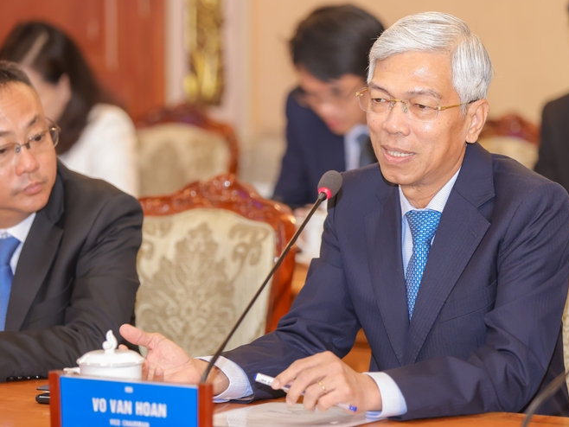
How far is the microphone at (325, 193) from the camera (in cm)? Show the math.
Opposite edges: (334, 170), (204, 382)
True size across the line of sight ≈ 32.0 cm
Size in pixels = √((334 - 204)² + (382 - 170)²) = 249 px
Focal length ≈ 1790 px
Distance = focal length · true size / size in pixels = 1790 · 32.0 / 249 = 230.0 cm
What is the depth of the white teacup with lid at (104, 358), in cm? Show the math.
Opposite edges: (64, 369), (142, 376)
True size across the line of sight ≈ 9.1 cm
Size in pixels = √((142 - 64)² + (376 - 369)²) = 78 px
Distance = focal length · true size / size in pixels = 1790 · 9.1 / 78 = 208.8 cm
